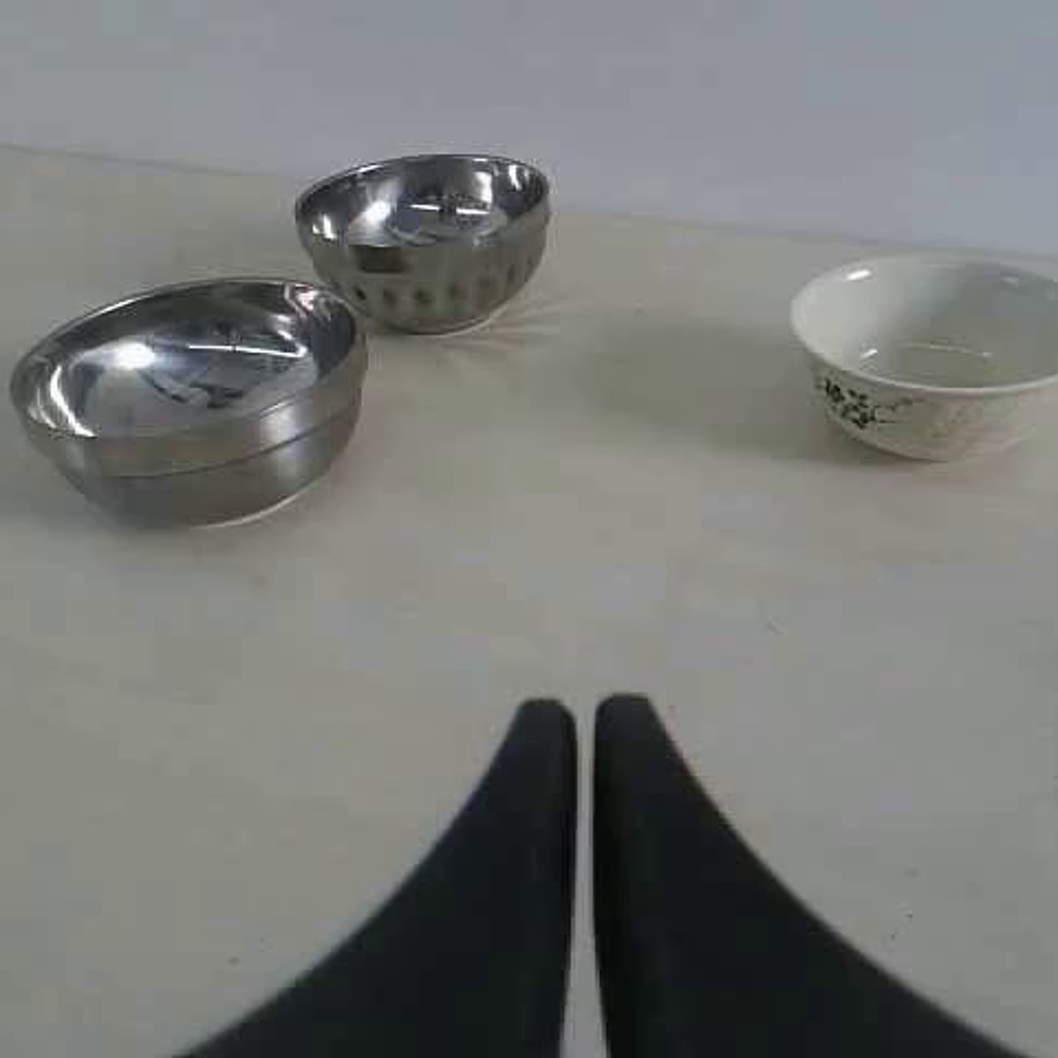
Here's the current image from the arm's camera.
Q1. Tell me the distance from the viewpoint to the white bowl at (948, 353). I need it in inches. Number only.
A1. 20.2

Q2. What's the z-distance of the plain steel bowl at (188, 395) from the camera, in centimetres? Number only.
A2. 47.9

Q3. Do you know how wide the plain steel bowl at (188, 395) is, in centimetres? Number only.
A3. 13.1

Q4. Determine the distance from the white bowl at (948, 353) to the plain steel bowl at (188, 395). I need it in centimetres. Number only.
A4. 34.8

